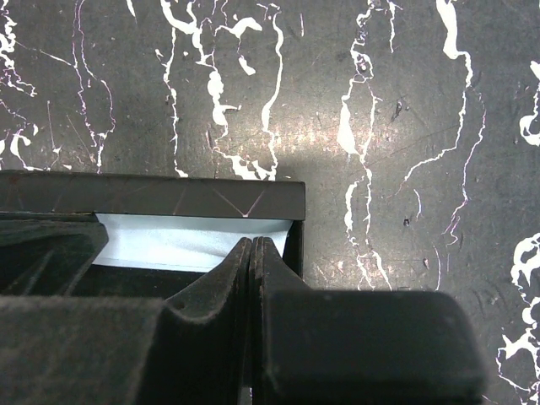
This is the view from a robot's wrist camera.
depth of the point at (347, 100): 17.8 centimeters.
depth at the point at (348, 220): 18.5 centimeters.
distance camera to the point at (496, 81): 17.6 centimeters.
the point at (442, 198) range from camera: 18.3 centimeters.
